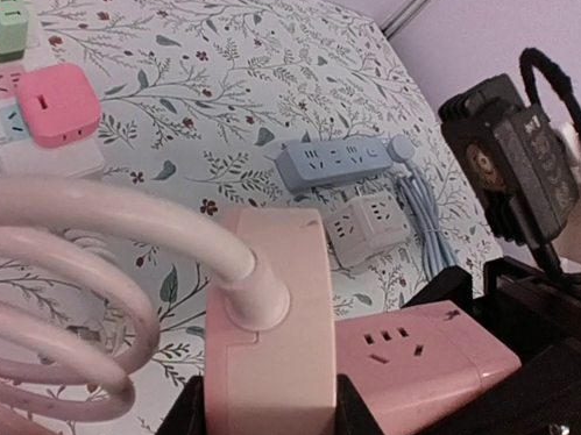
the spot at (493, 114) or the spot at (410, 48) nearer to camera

the spot at (493, 114)

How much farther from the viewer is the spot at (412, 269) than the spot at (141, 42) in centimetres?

around 9.2 cm

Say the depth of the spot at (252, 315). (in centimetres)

around 7.8 cm

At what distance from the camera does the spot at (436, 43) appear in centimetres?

around 77.3 cm

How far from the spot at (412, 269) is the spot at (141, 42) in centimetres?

around 41.6 cm

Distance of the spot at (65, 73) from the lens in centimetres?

around 25.9 cm

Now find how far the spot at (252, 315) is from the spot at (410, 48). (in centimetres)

around 89.7 cm

